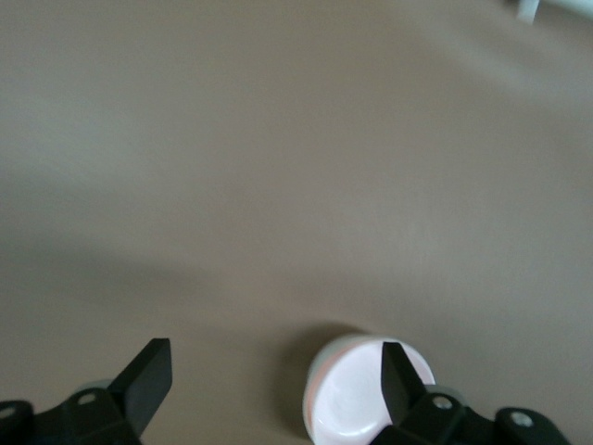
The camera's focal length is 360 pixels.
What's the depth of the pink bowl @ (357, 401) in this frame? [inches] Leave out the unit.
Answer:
12.9
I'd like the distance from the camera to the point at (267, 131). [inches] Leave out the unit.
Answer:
13.3
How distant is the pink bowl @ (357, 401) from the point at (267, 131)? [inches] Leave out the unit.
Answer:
10.4
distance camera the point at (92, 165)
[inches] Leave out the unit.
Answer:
12.3
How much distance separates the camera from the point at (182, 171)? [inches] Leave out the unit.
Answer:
12.8
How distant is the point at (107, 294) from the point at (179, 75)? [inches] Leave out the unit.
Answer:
8.1
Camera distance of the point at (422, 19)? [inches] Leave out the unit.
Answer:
14.2
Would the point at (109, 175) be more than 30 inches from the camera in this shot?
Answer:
nope
